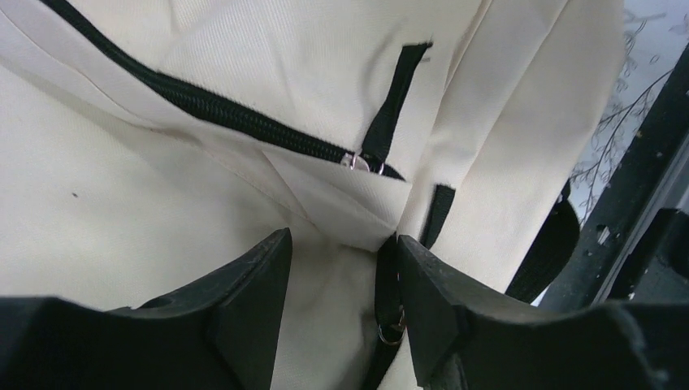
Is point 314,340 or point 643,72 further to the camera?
point 643,72

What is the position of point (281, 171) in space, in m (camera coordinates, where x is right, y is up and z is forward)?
(-0.025, 0.011, 0.133)

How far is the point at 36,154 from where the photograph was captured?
138 millimetres

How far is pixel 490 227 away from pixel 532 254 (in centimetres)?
3.4

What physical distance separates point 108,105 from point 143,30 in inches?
1.26

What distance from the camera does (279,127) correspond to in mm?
126

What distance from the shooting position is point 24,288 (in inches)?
5.43

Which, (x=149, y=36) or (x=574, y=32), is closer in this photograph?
(x=149, y=36)

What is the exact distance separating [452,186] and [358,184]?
58 millimetres

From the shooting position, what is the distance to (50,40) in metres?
0.120

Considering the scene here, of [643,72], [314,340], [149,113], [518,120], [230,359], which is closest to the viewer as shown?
[230,359]

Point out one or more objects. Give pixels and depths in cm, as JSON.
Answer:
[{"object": "black strap", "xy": [388, 292], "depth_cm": 14.6}, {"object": "zip", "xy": [236, 119], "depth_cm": 12.1}]

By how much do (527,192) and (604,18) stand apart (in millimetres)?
111

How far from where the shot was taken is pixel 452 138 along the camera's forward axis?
16.8 centimetres

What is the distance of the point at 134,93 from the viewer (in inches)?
4.78

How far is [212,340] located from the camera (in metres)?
0.061

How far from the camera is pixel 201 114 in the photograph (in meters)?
0.119

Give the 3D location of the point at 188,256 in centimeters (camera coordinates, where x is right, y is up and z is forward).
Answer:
(-6.5, -2.4, 14.3)
